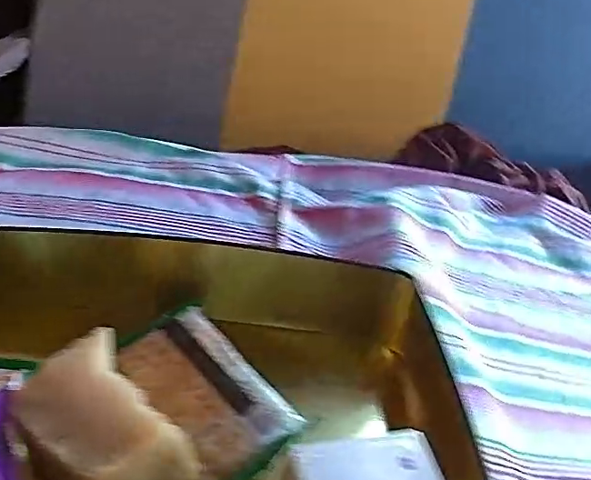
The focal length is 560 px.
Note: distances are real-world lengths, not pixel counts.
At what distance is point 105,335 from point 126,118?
822 mm

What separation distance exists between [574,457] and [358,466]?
0.189m

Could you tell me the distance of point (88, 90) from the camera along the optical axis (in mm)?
948

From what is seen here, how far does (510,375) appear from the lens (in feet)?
1.105

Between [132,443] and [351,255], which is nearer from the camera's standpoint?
[132,443]

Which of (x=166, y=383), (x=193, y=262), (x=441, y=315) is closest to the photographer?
(x=166, y=383)

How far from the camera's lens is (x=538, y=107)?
38.67 inches

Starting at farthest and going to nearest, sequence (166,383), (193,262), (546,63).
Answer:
(546,63), (193,262), (166,383)

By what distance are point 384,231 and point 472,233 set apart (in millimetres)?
116

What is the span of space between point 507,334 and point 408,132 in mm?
675

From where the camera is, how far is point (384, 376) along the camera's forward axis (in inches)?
11.91

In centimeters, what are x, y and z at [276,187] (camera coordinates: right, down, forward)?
(-1.6, -4.5, 47.5)

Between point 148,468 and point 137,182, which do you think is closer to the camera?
point 148,468

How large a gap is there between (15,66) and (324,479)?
957mm

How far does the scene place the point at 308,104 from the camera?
0.971 meters

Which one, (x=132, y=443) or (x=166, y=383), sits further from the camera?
(x=166, y=383)

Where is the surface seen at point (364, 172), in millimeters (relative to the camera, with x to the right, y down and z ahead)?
(71, -73, 586)

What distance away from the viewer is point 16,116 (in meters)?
0.961

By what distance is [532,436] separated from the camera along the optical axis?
294mm

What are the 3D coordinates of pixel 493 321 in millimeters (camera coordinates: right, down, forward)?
(144, 55, 387)

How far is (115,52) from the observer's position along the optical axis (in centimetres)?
92.7

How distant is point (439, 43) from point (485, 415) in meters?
0.807

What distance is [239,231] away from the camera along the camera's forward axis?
0.410 metres
